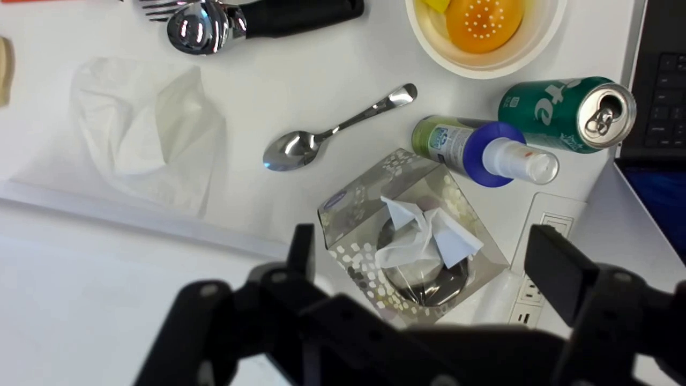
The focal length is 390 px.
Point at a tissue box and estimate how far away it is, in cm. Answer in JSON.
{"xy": [418, 242], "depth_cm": 28.6}
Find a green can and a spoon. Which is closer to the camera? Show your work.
Green can: at (568, 113), depth ≈ 32.9 cm
Spoon: at (300, 149), depth ≈ 40.8 cm
Compare the depths: 32.9 < 40.8
Answer: green can
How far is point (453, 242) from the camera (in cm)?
29.4
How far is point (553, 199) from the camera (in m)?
0.476
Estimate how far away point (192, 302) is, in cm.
10.2
